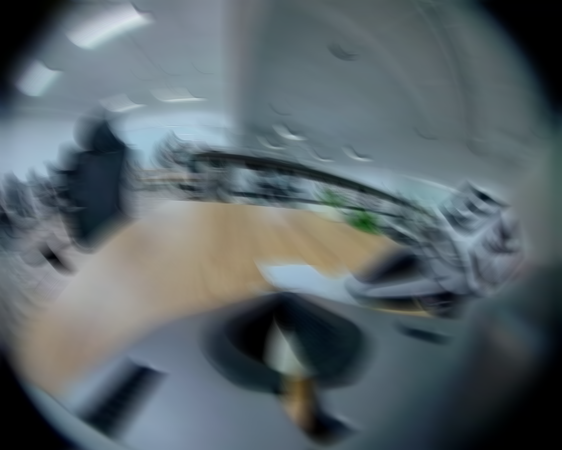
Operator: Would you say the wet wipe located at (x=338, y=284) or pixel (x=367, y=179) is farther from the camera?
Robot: As for the wet wipe located at (x=338, y=284) and pixel (x=367, y=179), the farther away is pixel (x=367, y=179).
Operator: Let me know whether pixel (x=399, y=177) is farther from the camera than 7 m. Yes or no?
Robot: no
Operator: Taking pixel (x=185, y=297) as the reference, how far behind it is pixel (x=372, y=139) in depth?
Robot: Relative to pixel (x=185, y=297), pixel (x=372, y=139) is further back by 4.00 m.
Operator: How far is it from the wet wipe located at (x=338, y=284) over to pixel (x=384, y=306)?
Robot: The direct distance between the wet wipe located at (x=338, y=284) and pixel (x=384, y=306) works out to 0.06 m.
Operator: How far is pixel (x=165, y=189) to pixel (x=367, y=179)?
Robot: Going straight from pixel (x=165, y=189) to pixel (x=367, y=179) covers 6.93 m.
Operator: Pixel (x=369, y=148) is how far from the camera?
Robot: Along the camera's viewing axis, pixel (x=369, y=148) is 4.80 m out.
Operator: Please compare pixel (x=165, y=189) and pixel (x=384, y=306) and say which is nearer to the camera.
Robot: From the camera's viewpoint, the closer of pixel (x=165, y=189) and pixel (x=384, y=306) is pixel (x=384, y=306).
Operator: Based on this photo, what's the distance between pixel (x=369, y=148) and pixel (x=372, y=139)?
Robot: Taking depth into account, pixel (x=369, y=148) and pixel (x=372, y=139) are 0.67 m apart.
